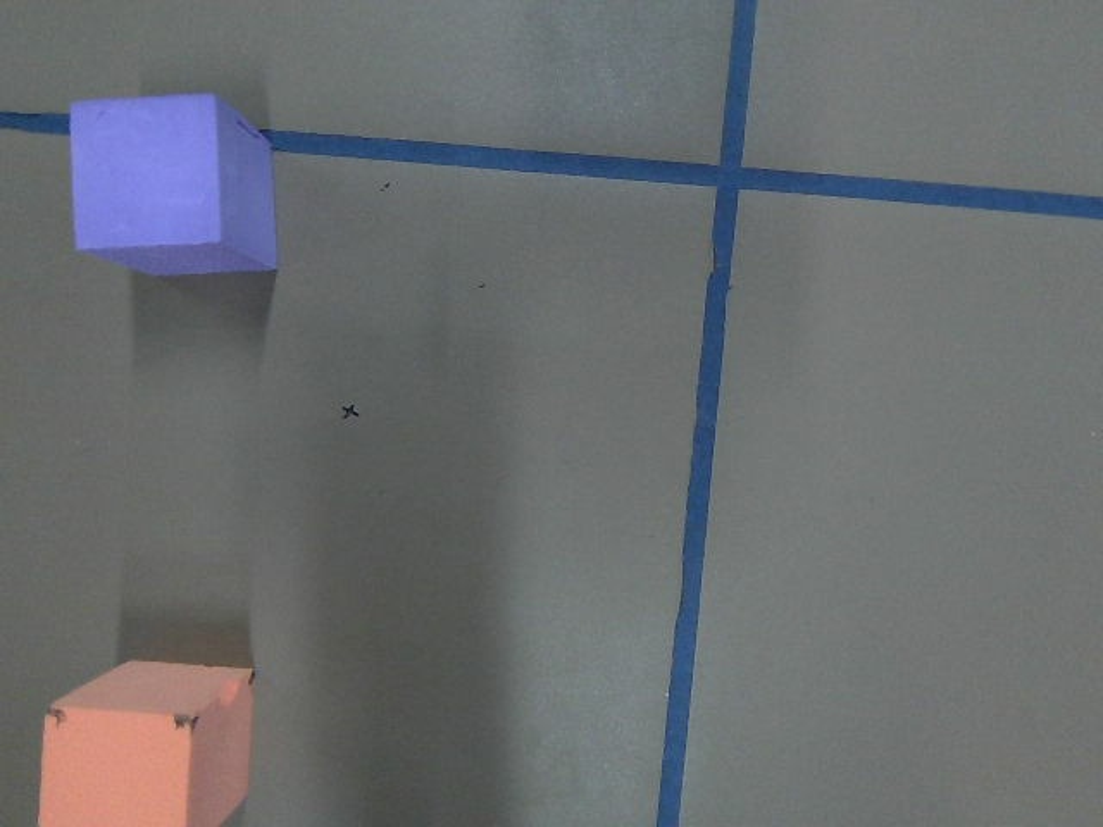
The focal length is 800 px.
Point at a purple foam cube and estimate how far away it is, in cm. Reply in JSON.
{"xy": [173, 180], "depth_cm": 31.5}
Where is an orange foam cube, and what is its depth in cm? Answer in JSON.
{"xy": [149, 750], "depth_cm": 31.1}
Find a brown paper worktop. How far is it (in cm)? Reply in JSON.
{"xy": [897, 517], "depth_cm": 36.8}
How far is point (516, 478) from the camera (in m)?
0.371
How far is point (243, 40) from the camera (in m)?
0.375
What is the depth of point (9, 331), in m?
0.377
